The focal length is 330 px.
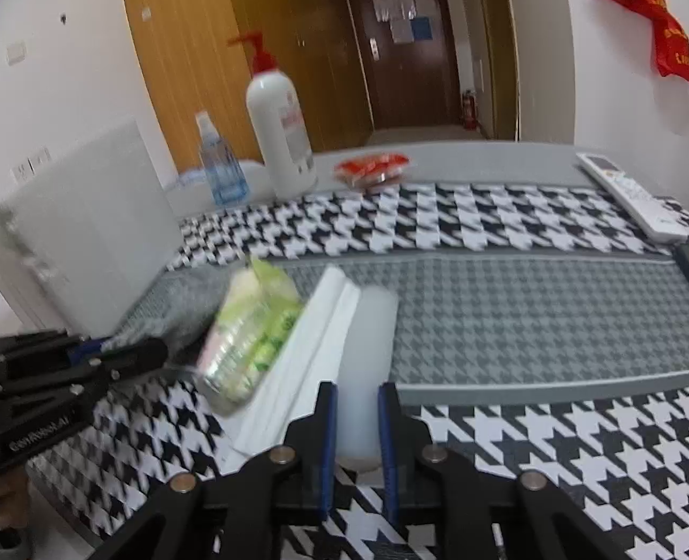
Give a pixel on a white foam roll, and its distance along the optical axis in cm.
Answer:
(365, 349), 13.6 cm

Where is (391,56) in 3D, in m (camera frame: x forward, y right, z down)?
(2.956, 0.482, -2.474)

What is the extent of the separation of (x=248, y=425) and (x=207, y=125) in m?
0.36

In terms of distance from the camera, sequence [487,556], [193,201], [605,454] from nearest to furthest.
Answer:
[487,556], [605,454], [193,201]

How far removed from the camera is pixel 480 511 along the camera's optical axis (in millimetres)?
52

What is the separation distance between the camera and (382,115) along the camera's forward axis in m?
3.43

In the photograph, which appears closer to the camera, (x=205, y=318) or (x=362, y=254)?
(x=205, y=318)

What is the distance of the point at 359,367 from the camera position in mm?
129

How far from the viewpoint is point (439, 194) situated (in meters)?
0.30

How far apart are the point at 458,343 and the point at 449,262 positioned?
7.1 cm

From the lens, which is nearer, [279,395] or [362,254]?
[279,395]

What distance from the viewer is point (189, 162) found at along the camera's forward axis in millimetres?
1487

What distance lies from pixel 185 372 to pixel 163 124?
1678 millimetres

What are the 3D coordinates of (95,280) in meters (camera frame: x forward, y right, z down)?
(0.219, -0.212, -0.005)

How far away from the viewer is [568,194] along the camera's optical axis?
0.857ft

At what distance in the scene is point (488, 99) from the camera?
93.23 inches

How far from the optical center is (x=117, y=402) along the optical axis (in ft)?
0.57

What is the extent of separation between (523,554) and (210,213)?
0.44m
